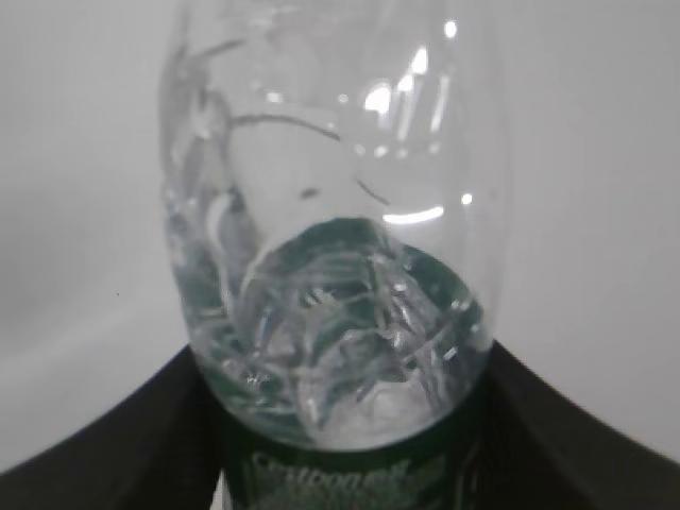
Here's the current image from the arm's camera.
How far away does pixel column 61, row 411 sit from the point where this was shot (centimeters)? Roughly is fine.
22 centimeters
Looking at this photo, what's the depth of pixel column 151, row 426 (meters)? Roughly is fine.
0.08 meters
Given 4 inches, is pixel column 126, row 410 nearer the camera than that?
Yes
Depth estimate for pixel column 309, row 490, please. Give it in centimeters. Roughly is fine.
8 centimeters
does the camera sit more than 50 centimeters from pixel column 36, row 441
No
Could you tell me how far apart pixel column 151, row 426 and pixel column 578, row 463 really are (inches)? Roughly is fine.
2 inches
